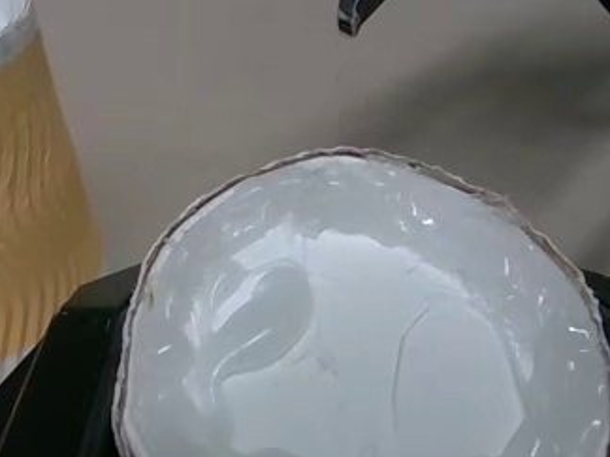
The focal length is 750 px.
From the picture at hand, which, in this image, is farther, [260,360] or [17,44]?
[17,44]

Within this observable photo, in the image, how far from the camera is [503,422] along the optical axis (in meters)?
0.06

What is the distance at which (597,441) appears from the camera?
6.2cm

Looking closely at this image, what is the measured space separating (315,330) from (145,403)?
0.02m

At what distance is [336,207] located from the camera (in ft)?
0.25

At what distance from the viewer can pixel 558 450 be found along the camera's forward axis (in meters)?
0.06

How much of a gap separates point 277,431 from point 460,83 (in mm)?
267

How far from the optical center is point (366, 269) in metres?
0.07

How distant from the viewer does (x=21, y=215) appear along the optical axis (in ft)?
0.50

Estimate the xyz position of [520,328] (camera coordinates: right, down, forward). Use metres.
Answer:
(0.020, 0.009, 0.068)

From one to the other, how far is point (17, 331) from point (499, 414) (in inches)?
4.94

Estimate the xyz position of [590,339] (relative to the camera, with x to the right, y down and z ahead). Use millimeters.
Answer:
(26, 10, 68)

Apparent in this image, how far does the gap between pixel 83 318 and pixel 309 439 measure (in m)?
0.03

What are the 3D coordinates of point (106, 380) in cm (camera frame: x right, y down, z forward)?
(-1.8, 1.4, 6.7)

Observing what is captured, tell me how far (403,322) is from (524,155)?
217 millimetres

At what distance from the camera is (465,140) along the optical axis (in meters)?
0.28

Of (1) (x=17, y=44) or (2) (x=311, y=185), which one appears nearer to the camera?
(2) (x=311, y=185)

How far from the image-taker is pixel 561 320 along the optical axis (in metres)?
0.07

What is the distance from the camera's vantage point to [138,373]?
6.4cm

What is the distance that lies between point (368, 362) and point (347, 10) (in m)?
0.08
